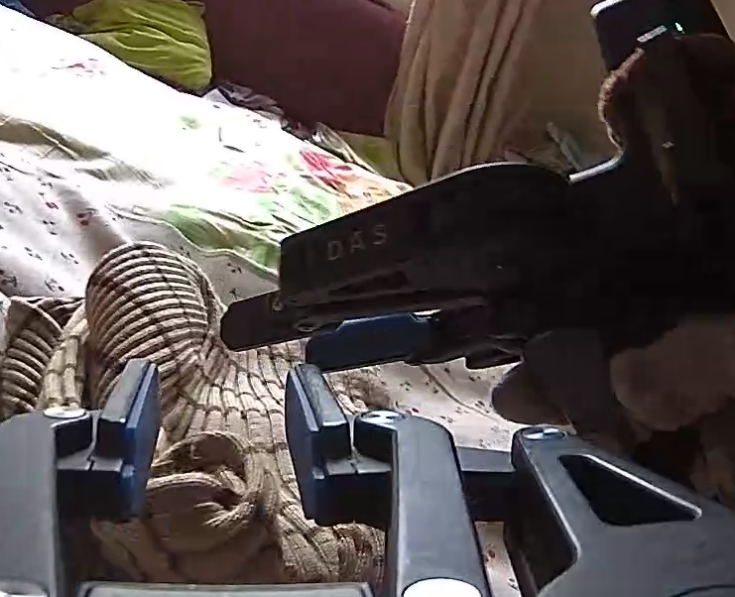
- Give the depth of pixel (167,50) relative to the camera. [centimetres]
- 176.2 centimetres
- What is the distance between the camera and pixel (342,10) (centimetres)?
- 209.4 centimetres
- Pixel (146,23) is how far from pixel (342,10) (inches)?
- 24.1 inches
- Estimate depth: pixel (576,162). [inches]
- 85.6 inches
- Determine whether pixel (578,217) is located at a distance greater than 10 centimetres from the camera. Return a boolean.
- true
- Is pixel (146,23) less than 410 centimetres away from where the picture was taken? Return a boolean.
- true
